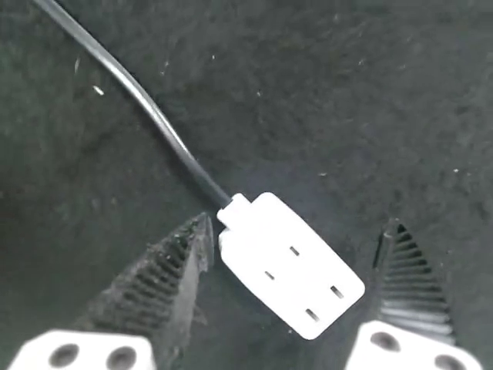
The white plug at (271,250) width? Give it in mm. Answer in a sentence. Side to side, the width of the white plug at (271,250) is about 29 mm.
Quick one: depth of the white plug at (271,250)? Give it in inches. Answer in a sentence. The camera is separated from the white plug at (271,250) by 4.5 in.
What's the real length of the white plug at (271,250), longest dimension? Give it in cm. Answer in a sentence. The actual length of the white plug at (271,250) is close to 5.3 cm.
